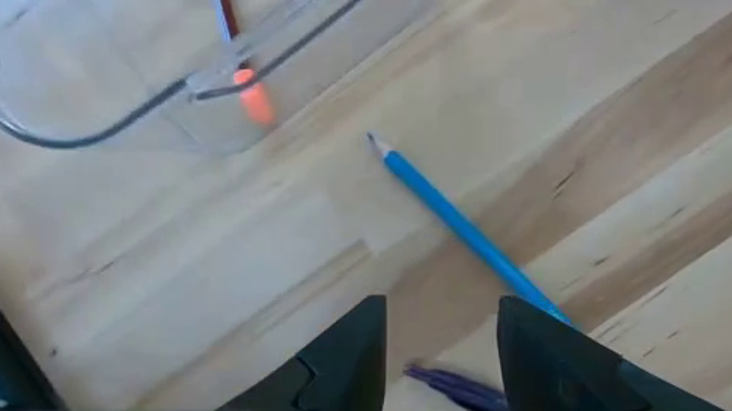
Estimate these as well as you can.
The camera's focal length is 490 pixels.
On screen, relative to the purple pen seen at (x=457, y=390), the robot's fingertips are higher.
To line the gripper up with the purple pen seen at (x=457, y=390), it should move 0.015 meters right and 0.098 meters down.
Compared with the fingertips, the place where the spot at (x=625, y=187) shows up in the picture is higher.
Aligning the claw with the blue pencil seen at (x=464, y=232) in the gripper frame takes 0.018 meters right and 0.023 meters down.
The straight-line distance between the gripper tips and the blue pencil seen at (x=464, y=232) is 0.127 meters.
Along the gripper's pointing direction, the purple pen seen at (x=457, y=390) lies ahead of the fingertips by 0.103 meters.
